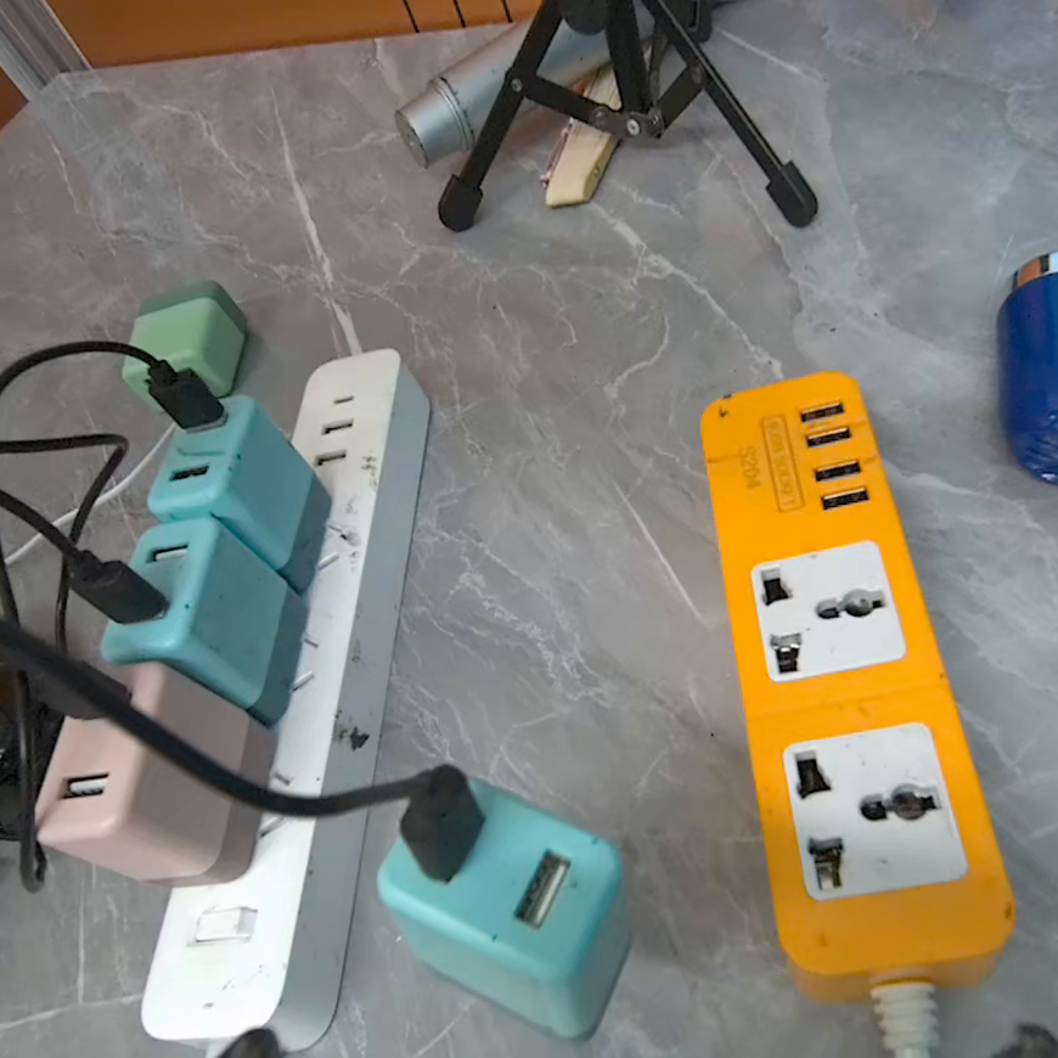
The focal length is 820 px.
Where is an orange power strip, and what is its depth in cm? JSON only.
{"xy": [882, 853], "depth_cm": 17.7}
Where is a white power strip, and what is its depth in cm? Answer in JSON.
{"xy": [249, 939], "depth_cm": 20.8}
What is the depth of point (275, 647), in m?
0.237
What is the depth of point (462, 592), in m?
0.280
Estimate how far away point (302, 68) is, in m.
0.529
